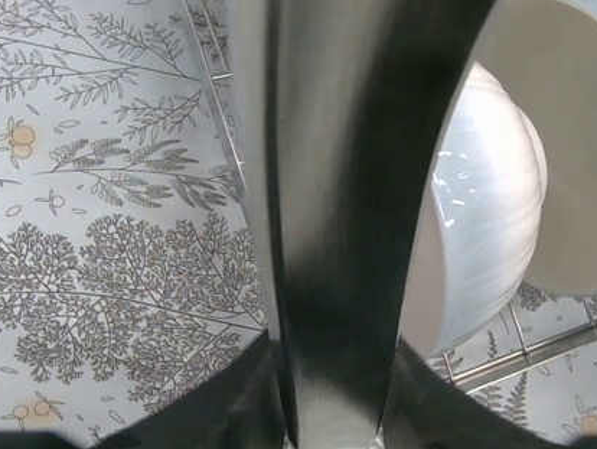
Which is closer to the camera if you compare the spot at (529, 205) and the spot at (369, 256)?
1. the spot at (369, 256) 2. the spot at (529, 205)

1

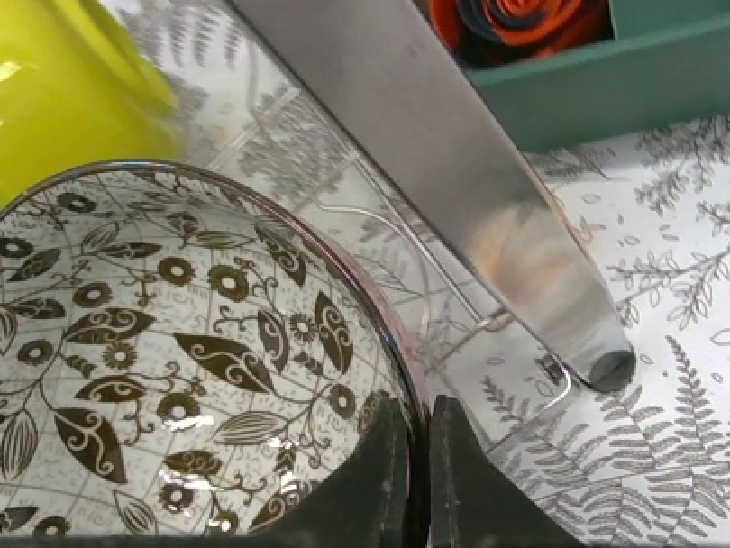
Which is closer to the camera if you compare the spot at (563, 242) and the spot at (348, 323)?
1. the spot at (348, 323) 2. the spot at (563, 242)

2

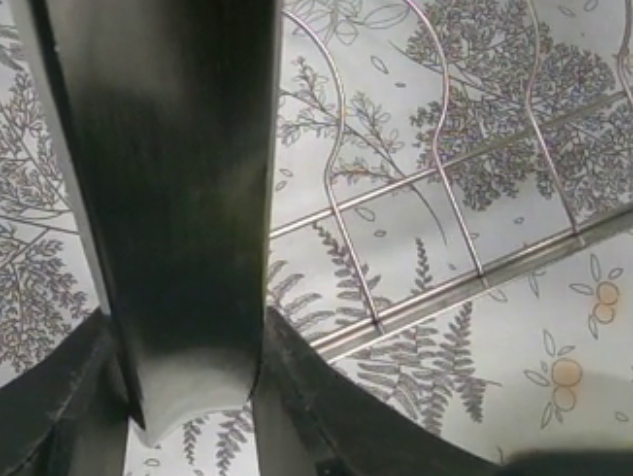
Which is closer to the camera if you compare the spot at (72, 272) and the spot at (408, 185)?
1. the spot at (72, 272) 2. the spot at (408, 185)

1

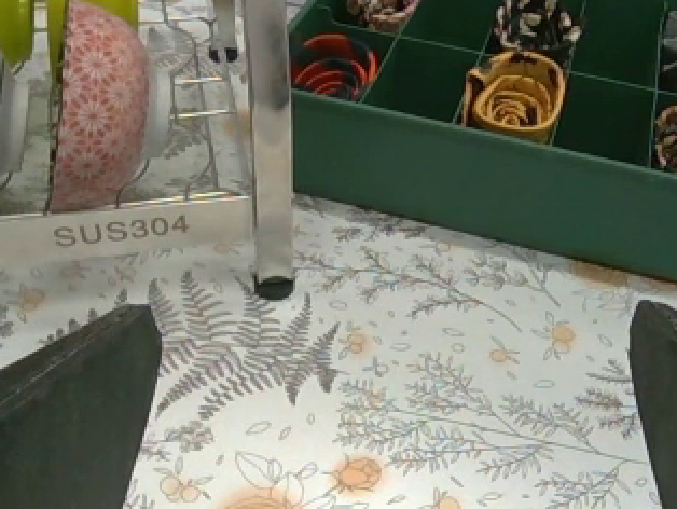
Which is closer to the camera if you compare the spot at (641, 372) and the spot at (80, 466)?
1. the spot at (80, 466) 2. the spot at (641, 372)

1

